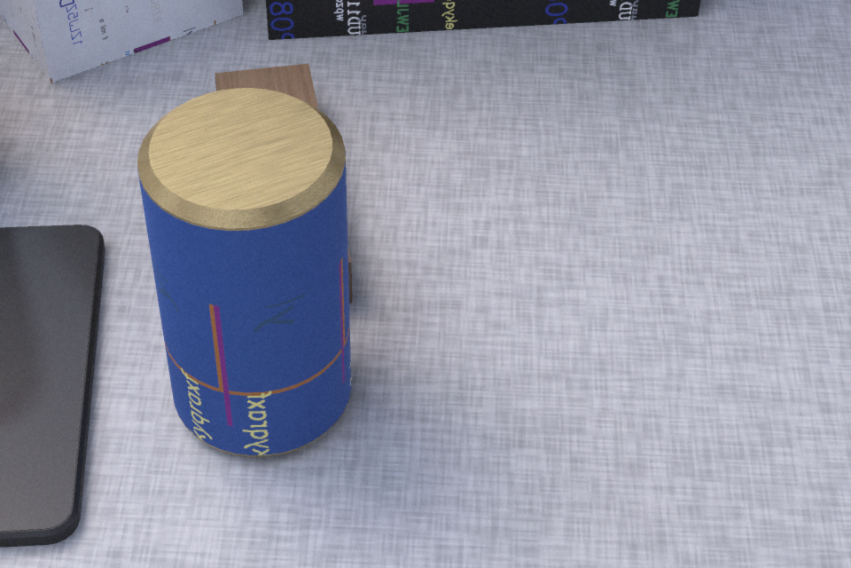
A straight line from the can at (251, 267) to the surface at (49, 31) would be 250 mm long.
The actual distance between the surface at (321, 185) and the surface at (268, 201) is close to 18 mm.
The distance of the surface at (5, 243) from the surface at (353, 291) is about 140 mm.
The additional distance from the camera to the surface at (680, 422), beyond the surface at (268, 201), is 99 mm.
